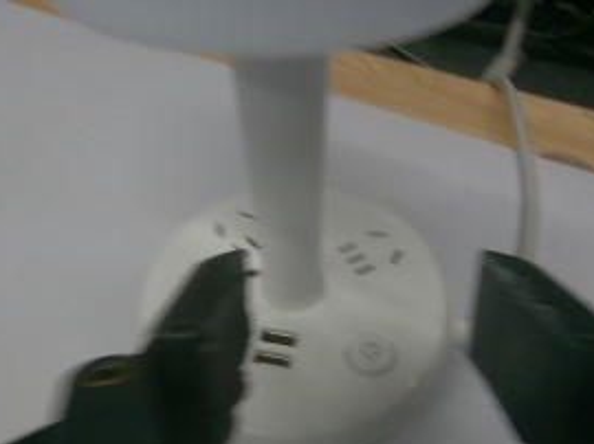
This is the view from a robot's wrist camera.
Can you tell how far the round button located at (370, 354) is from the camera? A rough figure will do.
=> Estimated at 6 in.
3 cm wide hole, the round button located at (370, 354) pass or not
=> Yes.
